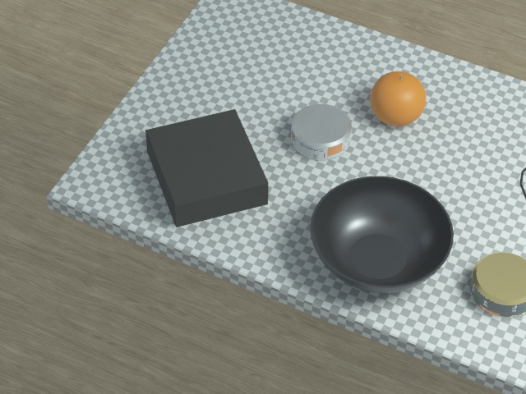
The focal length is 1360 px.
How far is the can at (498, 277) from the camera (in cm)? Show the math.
Actual size ≈ 8.5 cm
Edges: (498, 252), (498, 315)
Size in the image = 315 − 252 = 63 px
Depth = focal length × actual size / size in the image = 1360 × 8.5 / 63 = 183.5 cm
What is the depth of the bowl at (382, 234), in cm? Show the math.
Actual size ≈ 18.4 cm
Edges: (311, 234), (453, 234)
Size in the image = 453 − 311 = 142 px
Depth = focal length × actual size / size in the image = 1360 × 18.4 / 142 = 176.2 cm
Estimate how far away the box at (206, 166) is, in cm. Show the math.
Actual size ≈ 13.6 cm
Edges: (158, 179), (255, 155)
Size in the image = √((255 − 158)² + (179 − 155)²) = 100 px
Depth = focal length × actual size / size in the image = 1360 × 13.6 / 100 = 185.0 cm
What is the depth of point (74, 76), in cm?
302.6
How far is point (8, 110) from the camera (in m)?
2.96
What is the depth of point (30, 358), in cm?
254.3
